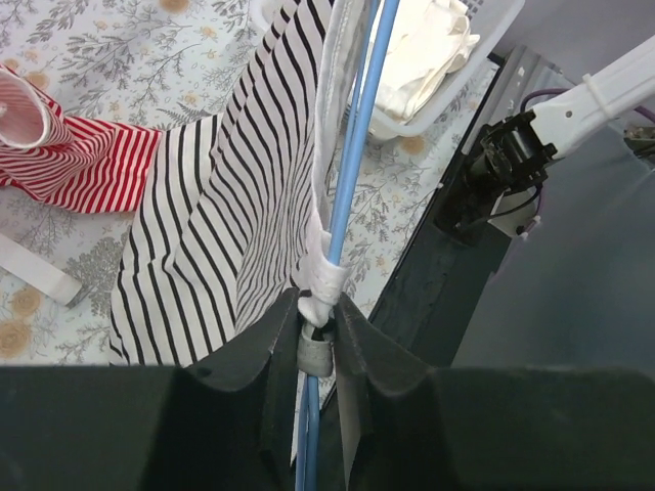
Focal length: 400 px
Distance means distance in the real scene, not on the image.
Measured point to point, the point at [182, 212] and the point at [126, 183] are 0.076 metres apart.
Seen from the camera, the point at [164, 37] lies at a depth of 0.562 metres.
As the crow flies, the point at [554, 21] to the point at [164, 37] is 0.604 metres.
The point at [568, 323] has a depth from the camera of 0.570 metres.
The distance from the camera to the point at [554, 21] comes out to 0.635 metres.
